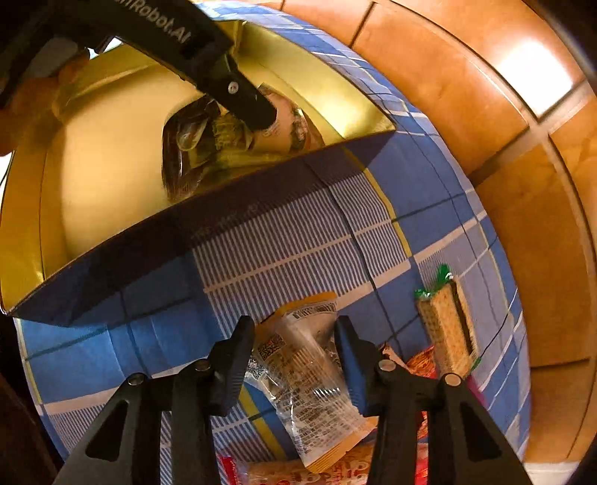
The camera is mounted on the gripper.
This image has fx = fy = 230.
Q1. Say the depth of the spot at (371, 156). Roughly is fine.
A1. ~16cm

Q2. Find a cracker packet. Give the pixel, then the depth in cm.
A2. (444, 328), 15cm

Q3. How far is the box at (187, 231) from me, looking through this camera? Roughly is fine.
A3. ~10cm

Q4. Tell me which of the spot at (398, 274) and the spot at (235, 172) sits nearer to the lens.
A4. The spot at (235, 172)

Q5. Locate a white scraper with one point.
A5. White scraper not visible

